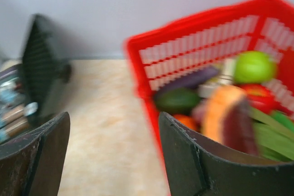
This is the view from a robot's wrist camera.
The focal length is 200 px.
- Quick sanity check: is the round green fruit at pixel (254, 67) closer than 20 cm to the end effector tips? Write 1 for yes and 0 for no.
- 0
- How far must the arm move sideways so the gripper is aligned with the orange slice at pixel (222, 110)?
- right by 17.1 cm
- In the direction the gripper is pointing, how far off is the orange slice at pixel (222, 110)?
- about 9.7 cm
